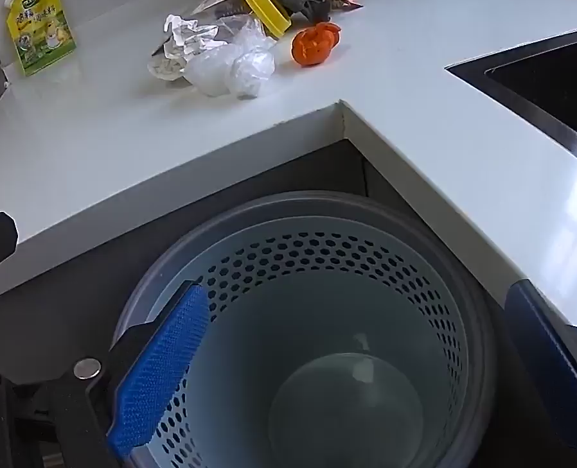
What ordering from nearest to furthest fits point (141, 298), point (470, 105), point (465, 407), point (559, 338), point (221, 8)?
1. point (559, 338)
2. point (465, 407)
3. point (470, 105)
4. point (141, 298)
5. point (221, 8)

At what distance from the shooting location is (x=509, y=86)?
28.8 cm

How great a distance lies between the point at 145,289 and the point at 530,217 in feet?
0.898

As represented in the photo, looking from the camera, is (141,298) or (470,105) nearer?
(470,105)

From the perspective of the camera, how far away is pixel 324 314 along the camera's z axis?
0.413 metres

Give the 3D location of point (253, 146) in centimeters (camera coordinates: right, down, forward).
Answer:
(-2.7, -6.4, 28.7)

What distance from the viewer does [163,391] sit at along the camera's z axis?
93 mm

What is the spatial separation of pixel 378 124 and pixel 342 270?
6.00 inches

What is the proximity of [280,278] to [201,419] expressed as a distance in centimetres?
16.0

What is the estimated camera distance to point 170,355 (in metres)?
0.098

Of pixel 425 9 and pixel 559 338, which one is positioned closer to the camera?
pixel 559 338

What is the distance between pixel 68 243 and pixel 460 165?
11.45 inches

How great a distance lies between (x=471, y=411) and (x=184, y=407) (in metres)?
0.241

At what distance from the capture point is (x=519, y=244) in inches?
6.59

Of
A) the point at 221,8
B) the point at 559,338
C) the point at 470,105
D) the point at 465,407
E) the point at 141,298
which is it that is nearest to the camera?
the point at 559,338

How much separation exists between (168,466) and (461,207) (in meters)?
0.253

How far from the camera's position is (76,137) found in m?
0.353

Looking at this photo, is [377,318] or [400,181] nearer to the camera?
[400,181]

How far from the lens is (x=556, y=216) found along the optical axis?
17.1cm

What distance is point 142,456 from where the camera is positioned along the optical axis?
0.714ft

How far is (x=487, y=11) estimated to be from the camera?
364 mm

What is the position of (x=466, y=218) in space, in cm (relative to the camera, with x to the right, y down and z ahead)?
(9.0, -0.7, 18.7)

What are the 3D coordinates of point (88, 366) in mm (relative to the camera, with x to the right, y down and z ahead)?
(-47, 31, 80)
